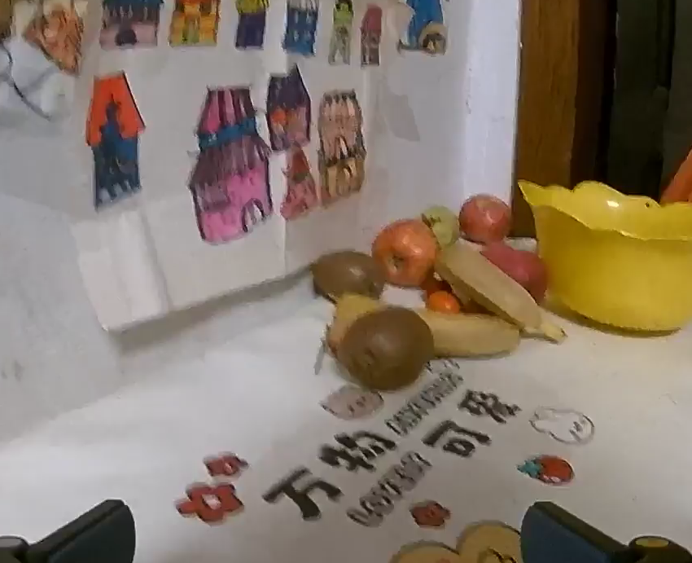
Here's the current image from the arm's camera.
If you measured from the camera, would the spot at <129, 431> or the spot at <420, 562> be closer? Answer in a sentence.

Depth-wise, of the spot at <129, 431> and the spot at <420, 562>, the nearer is the spot at <420, 562>.

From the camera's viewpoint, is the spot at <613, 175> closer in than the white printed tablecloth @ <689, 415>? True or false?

False.

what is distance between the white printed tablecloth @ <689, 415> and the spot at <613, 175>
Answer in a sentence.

The white printed tablecloth @ <689, 415> and the spot at <613, 175> are 65.1 centimeters apart.

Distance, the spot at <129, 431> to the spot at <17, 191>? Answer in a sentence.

Measured in 3D, the distance from the spot at <129, 431> to the spot at <17, 191> is 15.3 centimeters.

